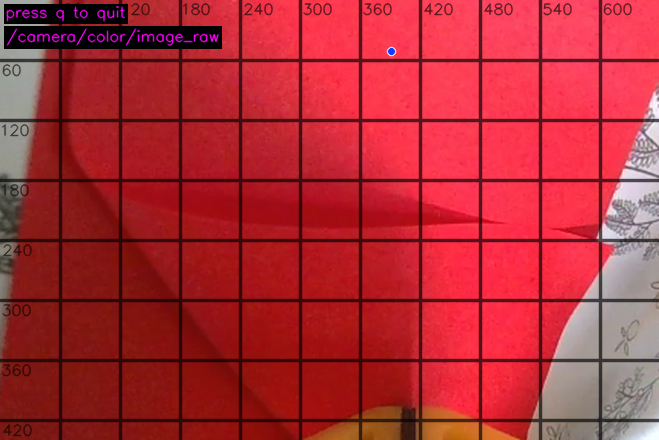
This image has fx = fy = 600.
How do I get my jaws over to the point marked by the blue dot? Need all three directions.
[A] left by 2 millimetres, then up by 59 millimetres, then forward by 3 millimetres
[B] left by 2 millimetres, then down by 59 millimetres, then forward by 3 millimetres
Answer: [A] left by 2 millimetres, then up by 59 millimetres, then forward by 3 millimetres
